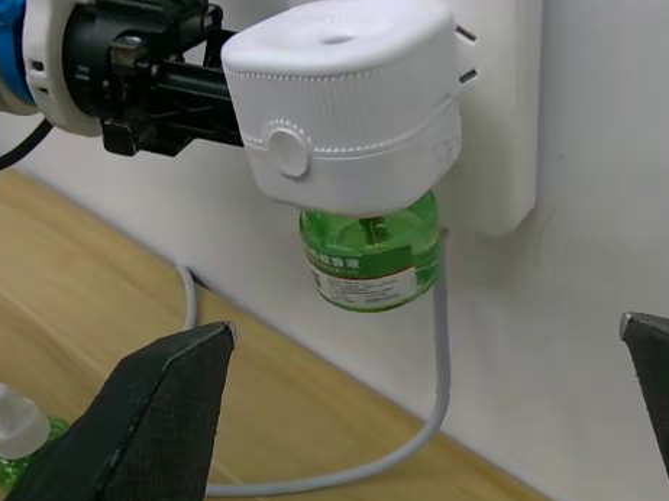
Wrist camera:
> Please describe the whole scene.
A white plug-in device holding a small green container sits against a white power strip on a pale wall, with a black robotic part reaching toward it from the left. A grey cable curves down onto a wood-look surface below. Dark gripper fingers show at both sides, and a white-capped green item is partly visible at the lower left.
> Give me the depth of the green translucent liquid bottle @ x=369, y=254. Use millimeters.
175
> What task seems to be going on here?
Handling a plug-in liquid vaporizer at a power strip
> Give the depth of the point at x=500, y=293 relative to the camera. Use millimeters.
278
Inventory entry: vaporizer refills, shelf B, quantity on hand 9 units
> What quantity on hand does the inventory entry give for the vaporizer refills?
The entry gives 9 units on hand.
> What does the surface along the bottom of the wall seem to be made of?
Wood or wood-look material
